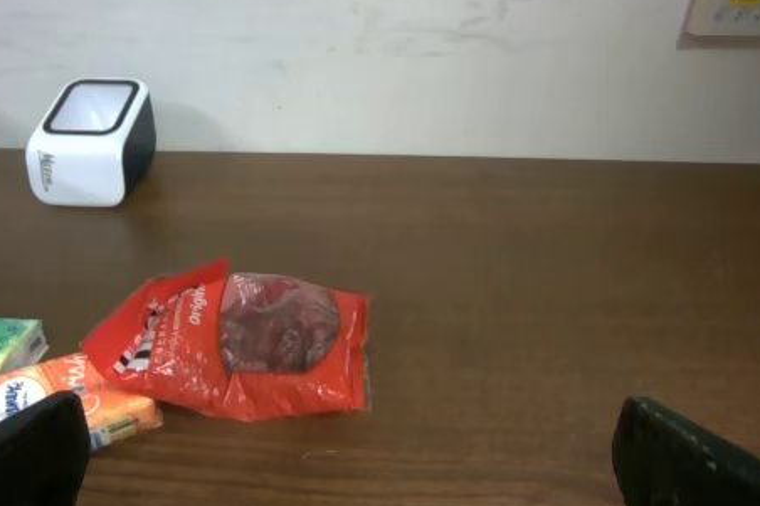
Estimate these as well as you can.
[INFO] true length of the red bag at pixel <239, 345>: 0.142 m.
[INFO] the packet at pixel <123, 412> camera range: 0.279 m.
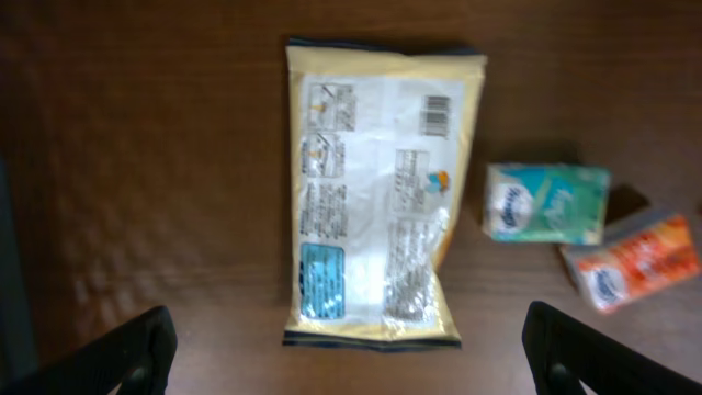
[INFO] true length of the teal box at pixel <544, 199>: 0.079 m.
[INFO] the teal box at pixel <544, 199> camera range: 0.238 m.
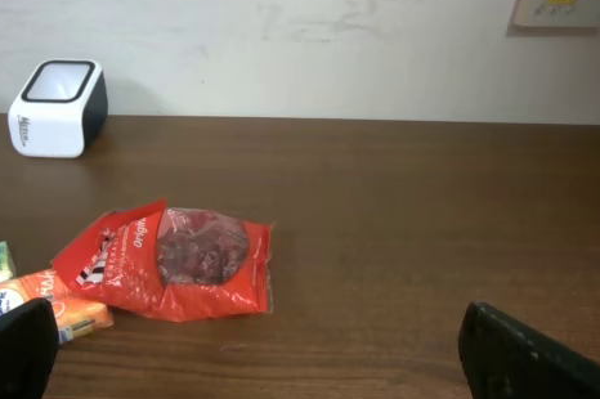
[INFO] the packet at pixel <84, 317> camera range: 0.279 m.
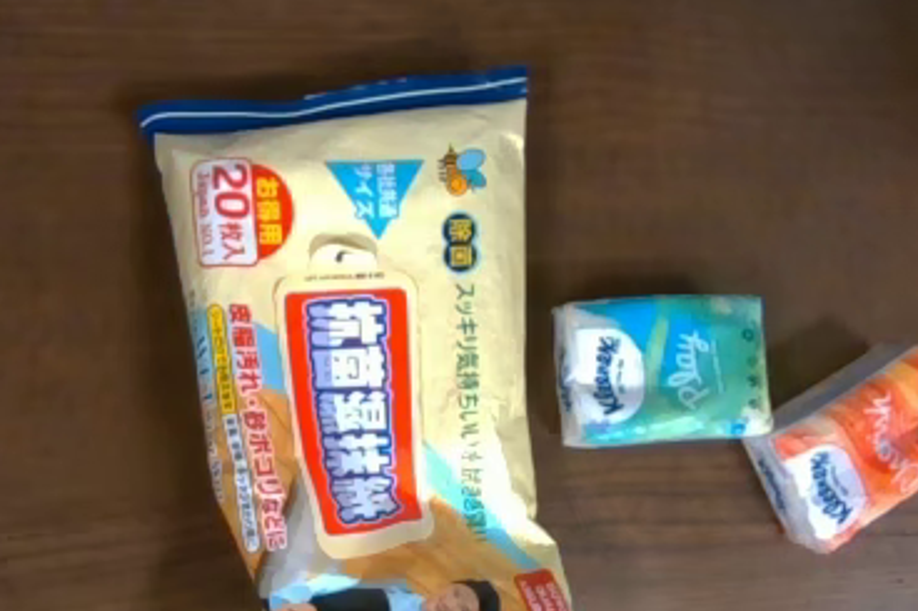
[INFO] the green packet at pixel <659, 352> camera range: 0.296 m.
